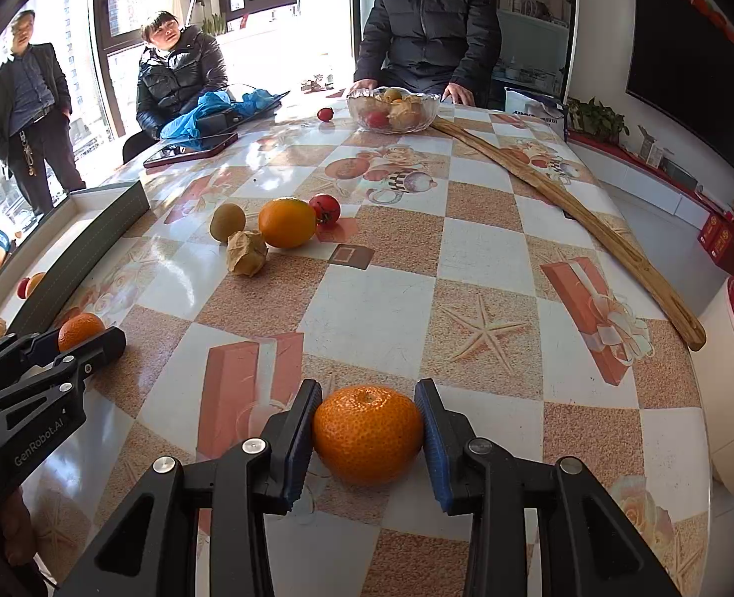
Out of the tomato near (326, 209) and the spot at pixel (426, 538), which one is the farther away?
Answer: tomato near (326, 209)
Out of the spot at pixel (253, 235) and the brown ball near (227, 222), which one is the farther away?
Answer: brown ball near (227, 222)
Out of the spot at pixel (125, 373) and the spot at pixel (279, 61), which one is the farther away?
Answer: spot at pixel (279, 61)
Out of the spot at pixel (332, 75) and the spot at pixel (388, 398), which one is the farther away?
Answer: spot at pixel (332, 75)
